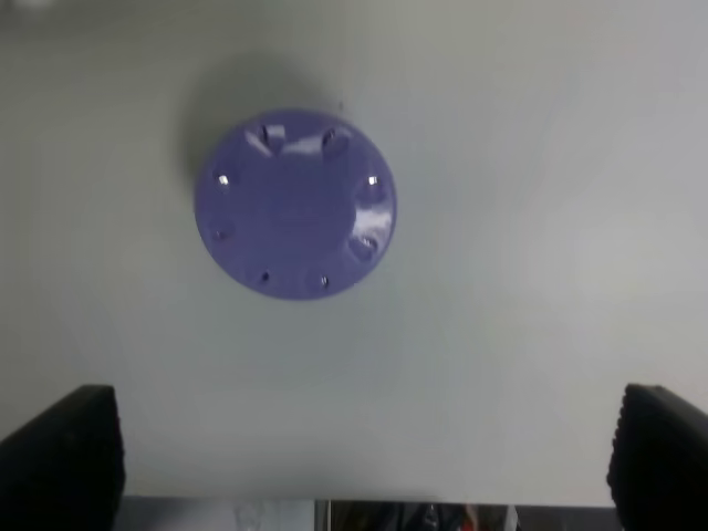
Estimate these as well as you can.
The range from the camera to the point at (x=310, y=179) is 24cm.
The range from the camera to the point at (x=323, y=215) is 24cm.
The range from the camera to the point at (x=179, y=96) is 28cm.
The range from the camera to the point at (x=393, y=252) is 30cm.
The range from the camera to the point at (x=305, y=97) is 28cm.
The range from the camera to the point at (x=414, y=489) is 33cm.
